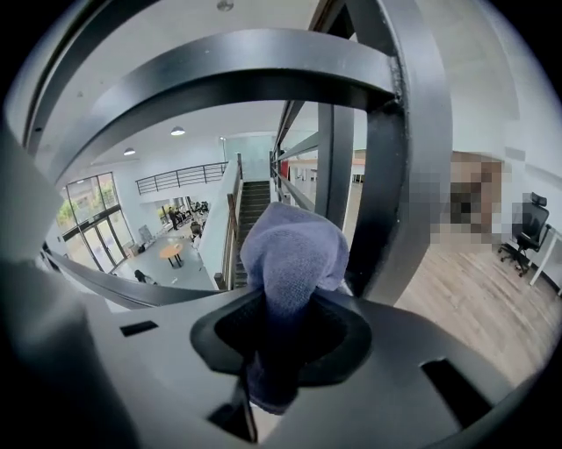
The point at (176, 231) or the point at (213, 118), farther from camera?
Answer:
the point at (176, 231)
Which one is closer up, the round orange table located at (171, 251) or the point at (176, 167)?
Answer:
the round orange table located at (171, 251)
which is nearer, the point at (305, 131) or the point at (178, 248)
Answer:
the point at (178, 248)
